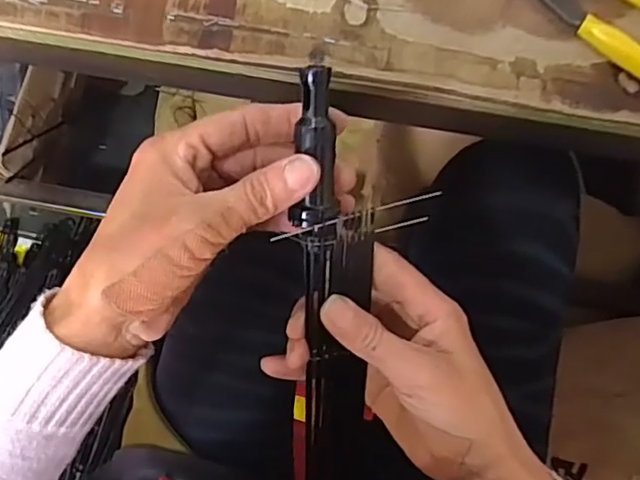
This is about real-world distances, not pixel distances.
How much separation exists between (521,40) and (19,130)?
756 mm

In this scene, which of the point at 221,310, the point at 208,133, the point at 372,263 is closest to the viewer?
the point at 208,133

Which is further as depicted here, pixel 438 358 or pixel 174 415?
pixel 174 415

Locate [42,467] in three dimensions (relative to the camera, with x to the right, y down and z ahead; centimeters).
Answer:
(-14.9, 12.1, 26.8)

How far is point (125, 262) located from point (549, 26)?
293mm

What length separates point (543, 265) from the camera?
0.417 meters

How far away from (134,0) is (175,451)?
0.309 metres

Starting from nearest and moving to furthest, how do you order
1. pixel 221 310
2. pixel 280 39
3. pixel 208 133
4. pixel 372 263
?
1. pixel 208 133
2. pixel 372 263
3. pixel 280 39
4. pixel 221 310

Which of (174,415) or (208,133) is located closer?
(208,133)

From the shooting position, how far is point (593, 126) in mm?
386

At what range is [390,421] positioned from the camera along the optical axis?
1.044 feet

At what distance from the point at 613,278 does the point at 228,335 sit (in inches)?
33.15

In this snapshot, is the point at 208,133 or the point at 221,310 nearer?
the point at 208,133

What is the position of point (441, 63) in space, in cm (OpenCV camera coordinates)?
(6.7, -10.1, 37.9)

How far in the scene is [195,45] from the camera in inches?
14.41

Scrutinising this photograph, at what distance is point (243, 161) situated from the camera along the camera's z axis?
28.6cm

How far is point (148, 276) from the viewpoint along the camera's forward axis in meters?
0.238

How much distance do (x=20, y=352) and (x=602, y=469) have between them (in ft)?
1.949

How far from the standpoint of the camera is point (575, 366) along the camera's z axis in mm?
745

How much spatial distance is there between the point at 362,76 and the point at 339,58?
0.058 feet

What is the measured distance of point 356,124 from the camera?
99.2 centimetres

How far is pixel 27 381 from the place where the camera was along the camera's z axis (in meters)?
0.240

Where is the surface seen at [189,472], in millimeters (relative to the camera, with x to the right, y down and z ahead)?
(-99, 176, 396)
